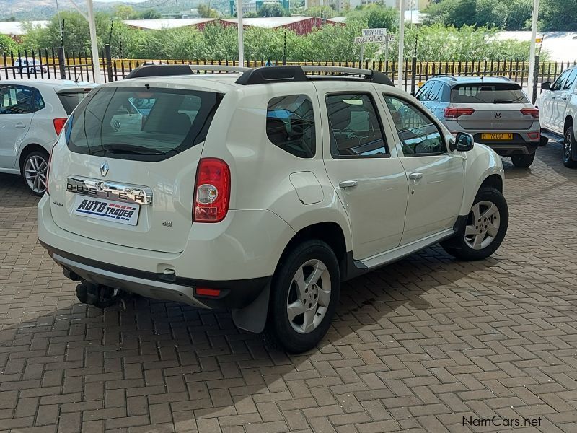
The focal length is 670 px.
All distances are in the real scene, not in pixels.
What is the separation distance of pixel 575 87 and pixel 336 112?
974 cm

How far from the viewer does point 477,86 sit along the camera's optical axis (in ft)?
38.8

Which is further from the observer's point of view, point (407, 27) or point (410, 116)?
point (407, 27)

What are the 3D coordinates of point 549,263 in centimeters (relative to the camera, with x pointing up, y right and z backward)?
(-47, 259, -661)

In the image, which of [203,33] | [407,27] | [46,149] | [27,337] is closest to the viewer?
[27,337]

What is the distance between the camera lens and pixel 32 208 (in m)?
8.96

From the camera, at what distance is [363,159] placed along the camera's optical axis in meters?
4.93

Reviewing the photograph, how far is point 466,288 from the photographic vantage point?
5.88 meters

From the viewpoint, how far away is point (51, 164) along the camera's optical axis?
15.3 feet

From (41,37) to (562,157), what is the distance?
4933 cm

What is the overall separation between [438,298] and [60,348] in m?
3.03

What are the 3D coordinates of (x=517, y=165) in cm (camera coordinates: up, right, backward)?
(98, 443, -1290)

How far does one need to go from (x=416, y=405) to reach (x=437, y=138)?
9.07ft

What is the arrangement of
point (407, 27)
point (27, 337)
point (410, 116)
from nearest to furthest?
point (27, 337) → point (410, 116) → point (407, 27)

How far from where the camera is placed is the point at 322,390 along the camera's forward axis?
4.02 metres

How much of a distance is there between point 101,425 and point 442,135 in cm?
382

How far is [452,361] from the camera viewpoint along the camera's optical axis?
174 inches

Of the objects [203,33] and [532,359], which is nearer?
[532,359]

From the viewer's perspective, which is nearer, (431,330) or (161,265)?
(161,265)

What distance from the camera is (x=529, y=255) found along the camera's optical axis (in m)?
6.89

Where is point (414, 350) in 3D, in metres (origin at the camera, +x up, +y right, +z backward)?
(-0.92, 0.87, -4.59)

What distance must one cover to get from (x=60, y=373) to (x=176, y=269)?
1.05 metres

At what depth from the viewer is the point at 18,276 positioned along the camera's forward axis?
609 centimetres
